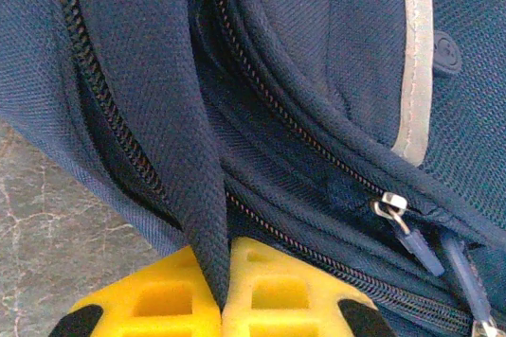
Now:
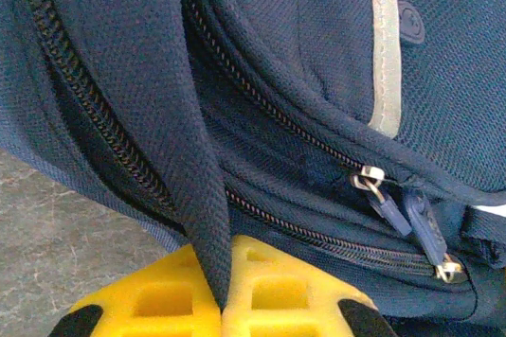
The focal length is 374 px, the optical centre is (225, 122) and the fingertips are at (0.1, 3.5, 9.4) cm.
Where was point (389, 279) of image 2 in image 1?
[424, 332]
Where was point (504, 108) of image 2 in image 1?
out of view
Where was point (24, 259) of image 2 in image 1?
[77, 291]
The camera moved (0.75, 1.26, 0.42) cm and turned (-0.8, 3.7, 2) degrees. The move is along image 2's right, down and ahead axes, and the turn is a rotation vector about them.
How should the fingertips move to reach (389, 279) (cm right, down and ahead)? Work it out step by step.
In image 1: (424, 332)
Lens distortion: small
Without the rotation = (424, 332) rotated by (0.8, -3.7, -2) degrees = (399, 312)
Disparity in y = 312 − 279 = 33 px
Pixels from centre = 312 − 122 = 190 px
Depth = (focal length × move down − pixels from centre × move ahead) / disparity = (374 × 1.26 − 190 × 0.42) / 33 = (471.24 − 79.8) / 33 = 391.44 / 33 = 11.9 cm
Right of the camera = (x − centre x) × depth / focal length = (389 − 225) × 11.9 / 374 = 5.2 cm
Down from the camera = (y − centre y) × depth / focal length = (279 − 122) × 11.9 / 374 = 5.0 cm
From the fingertips = (right, down, depth) − fingertips = (5.2, 5.0, 11.9) − (0.1, 3.5, 9.4) = (5.1, 1.5, 2.5) cm
Is that point where the fingertips would close? no
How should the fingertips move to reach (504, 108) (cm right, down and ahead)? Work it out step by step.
In image 1: out of view, so can't triangulate
Estimated depth ≈ 13.6 cm
Right of the camera ≈ 10.3 cm
Down from the camera ≈ -0.5 cm
From the fingertips = (right, down, depth) − fingertips = (10.3, -0.5, 13.6) − (0.1, 3.5, 9.4) = (10.2, -4.0, 4.2) cm
Is that point where the fingertips would close? no
